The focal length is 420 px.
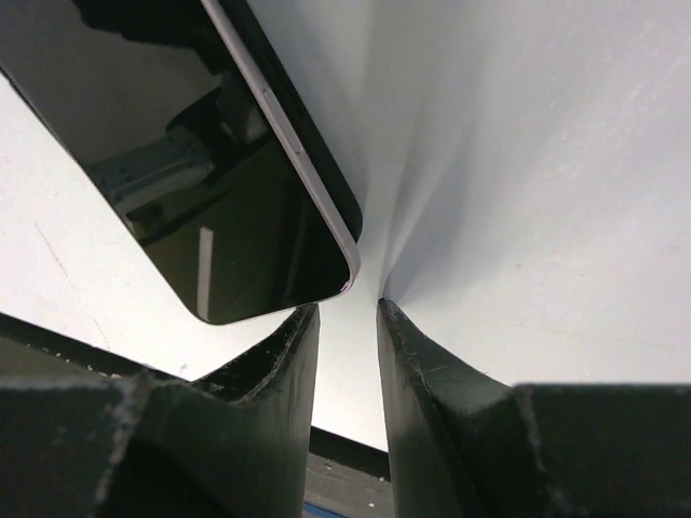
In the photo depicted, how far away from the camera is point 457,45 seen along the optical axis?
10.0 centimetres

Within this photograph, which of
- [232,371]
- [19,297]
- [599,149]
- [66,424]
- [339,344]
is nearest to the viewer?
[66,424]

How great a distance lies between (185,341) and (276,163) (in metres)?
0.118

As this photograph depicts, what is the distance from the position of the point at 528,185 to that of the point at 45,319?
0.235m

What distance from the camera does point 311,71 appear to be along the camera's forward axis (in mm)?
112

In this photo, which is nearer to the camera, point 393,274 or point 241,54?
point 241,54

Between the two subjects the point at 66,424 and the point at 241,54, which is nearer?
the point at 66,424

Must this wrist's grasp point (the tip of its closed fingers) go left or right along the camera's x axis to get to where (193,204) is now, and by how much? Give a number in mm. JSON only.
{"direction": "left", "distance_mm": 47}

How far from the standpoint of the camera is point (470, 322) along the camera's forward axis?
14.6 centimetres

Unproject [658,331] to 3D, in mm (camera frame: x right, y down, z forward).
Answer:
(95, 22, 129)

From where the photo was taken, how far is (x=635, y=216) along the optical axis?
11.2 centimetres

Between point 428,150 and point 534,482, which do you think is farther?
point 428,150

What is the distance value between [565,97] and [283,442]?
3.88 inches

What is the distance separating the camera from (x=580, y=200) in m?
0.113

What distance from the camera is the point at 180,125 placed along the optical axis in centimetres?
11.6

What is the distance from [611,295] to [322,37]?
111 millimetres

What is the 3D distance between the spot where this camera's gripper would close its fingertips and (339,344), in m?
0.026

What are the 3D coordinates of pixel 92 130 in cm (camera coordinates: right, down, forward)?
(-7.8, -4.0, 12.5)

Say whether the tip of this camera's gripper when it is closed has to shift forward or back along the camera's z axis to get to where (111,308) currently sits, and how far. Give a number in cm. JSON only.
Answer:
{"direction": "forward", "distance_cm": 4.6}

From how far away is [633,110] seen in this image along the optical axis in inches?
3.86

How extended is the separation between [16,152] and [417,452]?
0.583 feet

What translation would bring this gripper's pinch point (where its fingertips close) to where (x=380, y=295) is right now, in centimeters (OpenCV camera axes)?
(1.2, -0.5, 0.0)

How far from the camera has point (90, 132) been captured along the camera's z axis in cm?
12.6

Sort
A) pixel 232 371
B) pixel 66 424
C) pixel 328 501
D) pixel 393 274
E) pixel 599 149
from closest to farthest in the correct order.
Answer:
pixel 66 424 → pixel 232 371 → pixel 599 149 → pixel 393 274 → pixel 328 501

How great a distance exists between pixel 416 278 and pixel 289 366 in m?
0.066

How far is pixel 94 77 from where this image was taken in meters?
0.115

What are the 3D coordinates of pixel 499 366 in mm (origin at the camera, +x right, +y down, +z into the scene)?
(55, 38, 154)
